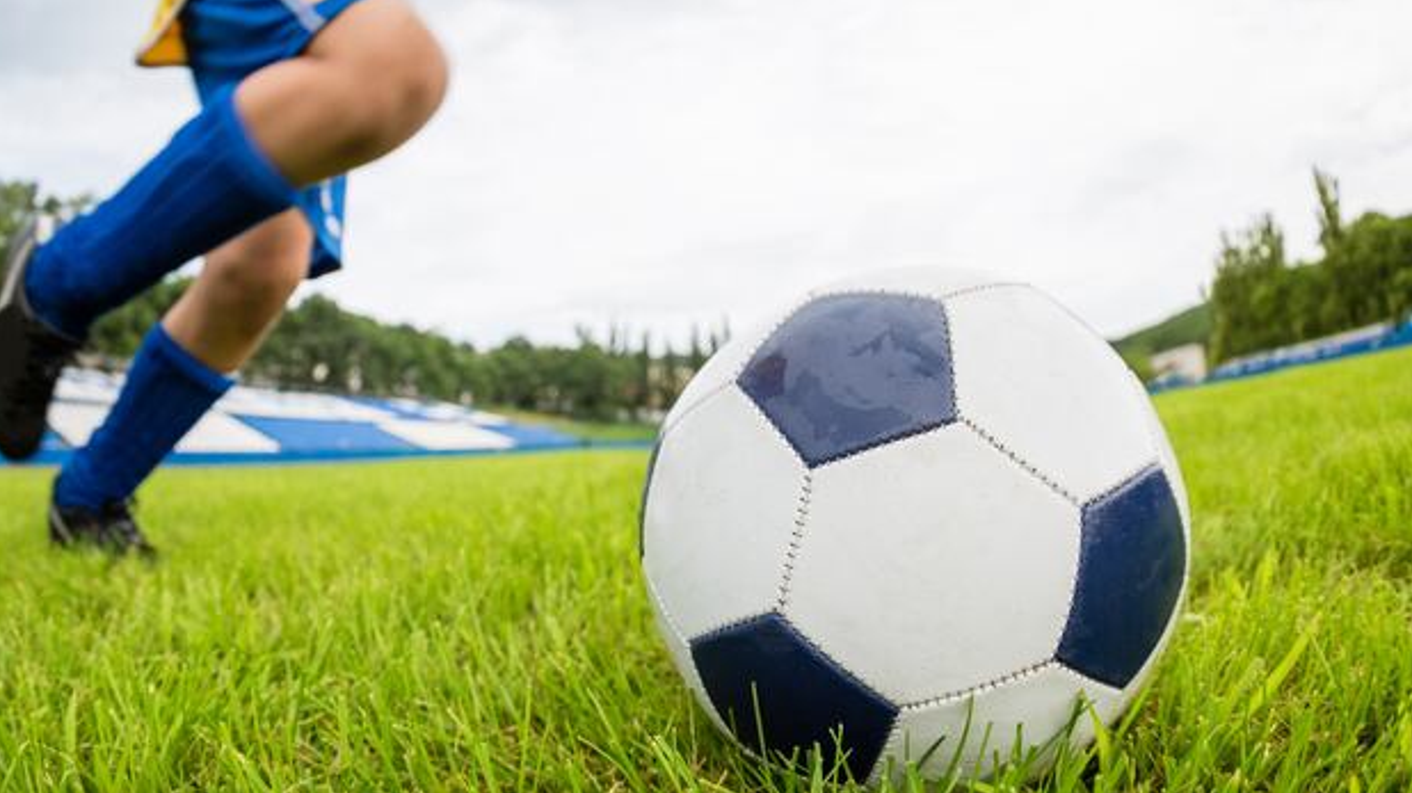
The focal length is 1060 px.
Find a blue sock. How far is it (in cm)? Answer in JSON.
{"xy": [156, 220], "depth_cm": 79.4}
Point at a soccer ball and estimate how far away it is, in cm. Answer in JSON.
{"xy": [917, 529], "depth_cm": 46.8}
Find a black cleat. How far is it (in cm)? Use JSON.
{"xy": [21, 359], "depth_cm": 88.8}
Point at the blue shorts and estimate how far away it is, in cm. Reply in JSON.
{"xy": [275, 26], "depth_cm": 82.8}
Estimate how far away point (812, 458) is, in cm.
49.1
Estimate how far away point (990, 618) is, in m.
0.46
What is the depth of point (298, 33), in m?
0.81
